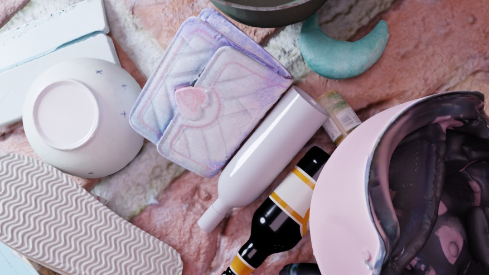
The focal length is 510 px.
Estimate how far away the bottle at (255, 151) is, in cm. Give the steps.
Edge pixels: (312, 99), (202, 230)
True size ~ 19.4 cm
Apparent size = sqrt((312 - 202)**2 + (230 - 99)**2) = 171 px
Depth = focal length * true size / apparent size = 510 * 19.4 / 171 = 57.9 cm
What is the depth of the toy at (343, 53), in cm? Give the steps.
Edge pixels: (298, 44), (386, 44)
True size ~ 10.4 cm
Apparent size = 386 - 298 = 88 px
Depth = focal length * true size / apparent size = 510 * 10.4 / 88 = 60.3 cm
